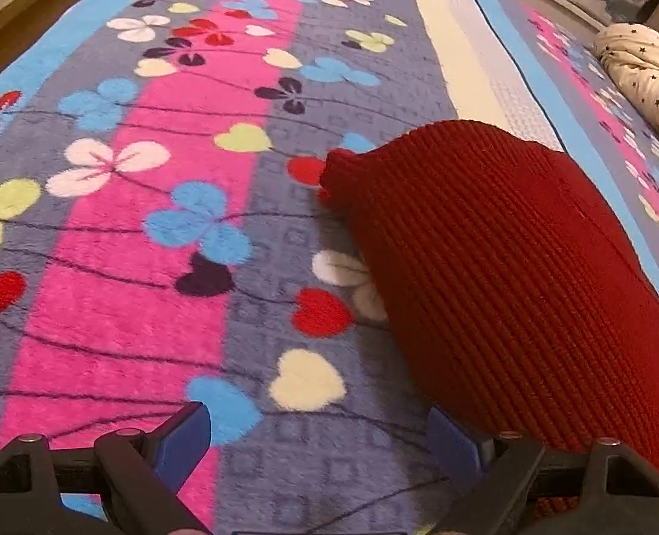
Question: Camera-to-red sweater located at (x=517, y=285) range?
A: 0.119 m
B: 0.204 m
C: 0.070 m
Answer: B

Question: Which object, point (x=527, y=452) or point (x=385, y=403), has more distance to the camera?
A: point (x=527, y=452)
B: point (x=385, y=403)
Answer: B

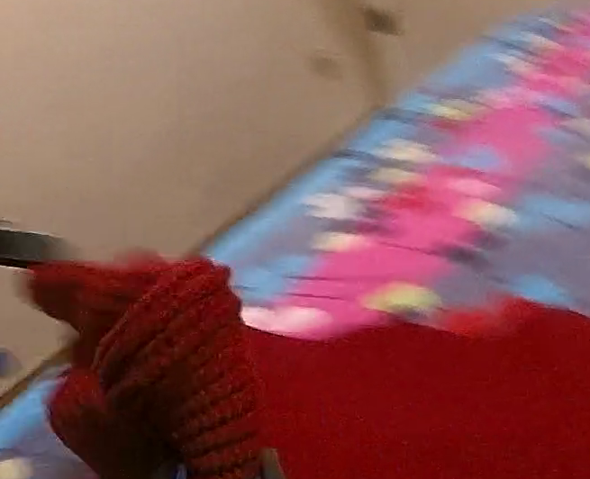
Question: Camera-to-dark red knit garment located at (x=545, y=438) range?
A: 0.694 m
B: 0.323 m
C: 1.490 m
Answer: B

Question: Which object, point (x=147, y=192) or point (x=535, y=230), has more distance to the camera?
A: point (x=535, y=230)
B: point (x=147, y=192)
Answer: B

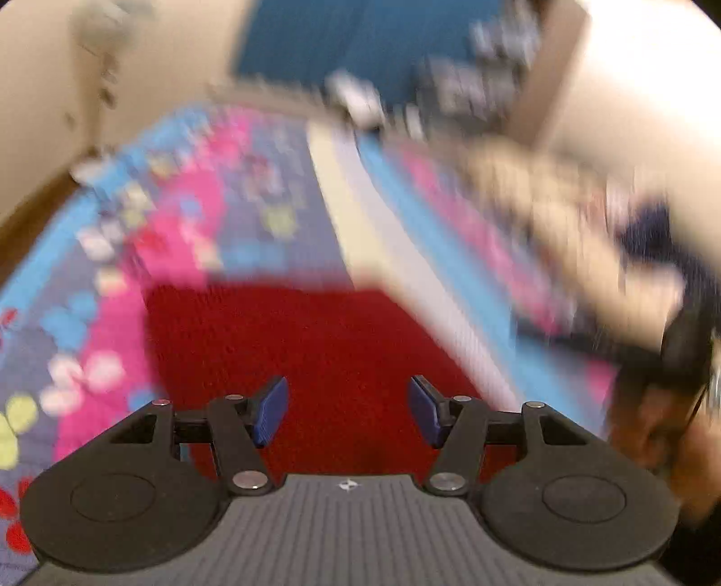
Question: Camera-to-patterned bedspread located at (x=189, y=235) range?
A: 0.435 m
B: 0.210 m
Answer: A

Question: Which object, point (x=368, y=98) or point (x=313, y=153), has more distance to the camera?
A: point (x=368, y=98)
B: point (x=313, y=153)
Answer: A

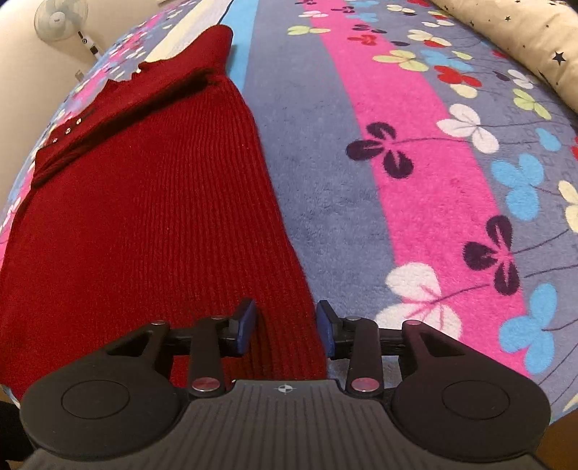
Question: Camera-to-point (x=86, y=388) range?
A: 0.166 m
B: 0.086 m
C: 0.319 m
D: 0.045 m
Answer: D

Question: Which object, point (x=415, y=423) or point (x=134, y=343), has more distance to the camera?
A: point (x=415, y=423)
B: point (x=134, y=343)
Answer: B

